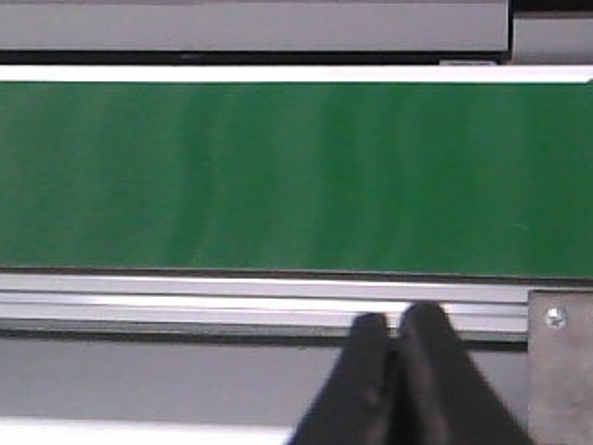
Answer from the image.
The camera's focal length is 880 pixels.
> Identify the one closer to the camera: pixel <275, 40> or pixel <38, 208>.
pixel <38, 208>
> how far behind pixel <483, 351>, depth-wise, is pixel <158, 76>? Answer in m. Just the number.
0.297
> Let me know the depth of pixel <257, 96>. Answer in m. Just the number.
0.424
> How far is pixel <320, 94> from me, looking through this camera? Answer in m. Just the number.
0.418
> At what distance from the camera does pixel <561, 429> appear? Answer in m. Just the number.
0.315
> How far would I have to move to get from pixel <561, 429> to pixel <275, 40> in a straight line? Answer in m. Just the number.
0.369
